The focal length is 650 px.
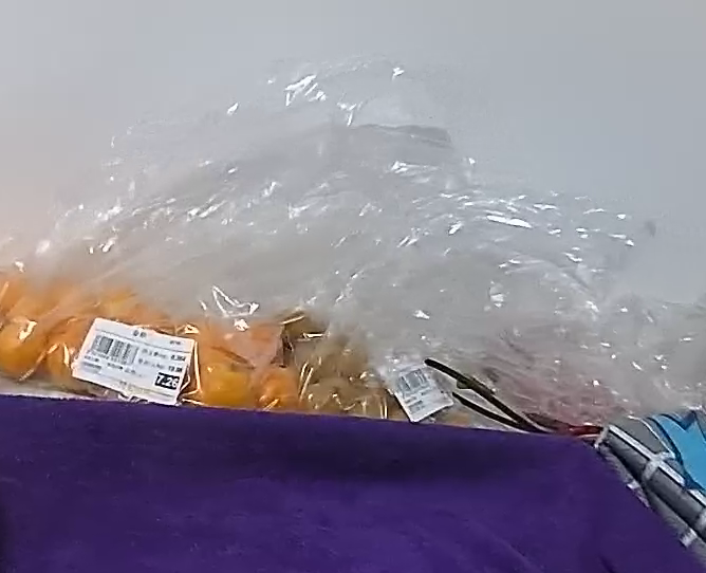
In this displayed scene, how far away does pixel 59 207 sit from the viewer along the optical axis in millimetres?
367

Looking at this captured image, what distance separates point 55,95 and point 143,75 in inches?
2.16

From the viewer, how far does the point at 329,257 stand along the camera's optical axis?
410 mm

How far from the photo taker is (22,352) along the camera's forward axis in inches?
12.02

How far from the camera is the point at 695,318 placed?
0.593 metres

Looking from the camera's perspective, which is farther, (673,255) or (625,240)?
(673,255)

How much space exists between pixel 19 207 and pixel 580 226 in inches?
14.23

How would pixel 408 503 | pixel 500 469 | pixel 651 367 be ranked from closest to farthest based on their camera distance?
pixel 408 503 → pixel 500 469 → pixel 651 367

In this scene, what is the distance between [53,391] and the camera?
1.000 ft

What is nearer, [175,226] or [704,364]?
[175,226]

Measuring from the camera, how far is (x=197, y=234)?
0.385 meters

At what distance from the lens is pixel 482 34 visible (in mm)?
452

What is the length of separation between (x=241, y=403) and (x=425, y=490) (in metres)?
0.102

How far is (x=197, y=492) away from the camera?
0.252 m

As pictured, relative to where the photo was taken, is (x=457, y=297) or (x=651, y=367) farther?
(x=651, y=367)

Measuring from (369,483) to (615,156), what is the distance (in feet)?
1.260

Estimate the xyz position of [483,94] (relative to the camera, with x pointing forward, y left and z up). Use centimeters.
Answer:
(46.8, -9.9, 14.6)

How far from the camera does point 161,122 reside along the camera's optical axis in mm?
387

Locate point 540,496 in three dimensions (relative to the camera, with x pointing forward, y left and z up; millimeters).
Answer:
(324, -103, -106)

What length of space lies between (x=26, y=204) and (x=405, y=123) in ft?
0.844

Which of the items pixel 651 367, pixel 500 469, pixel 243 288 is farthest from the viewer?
pixel 651 367

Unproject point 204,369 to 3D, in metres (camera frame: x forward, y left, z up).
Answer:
(0.322, 0.075, -0.041)

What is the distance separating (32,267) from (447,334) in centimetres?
25.6
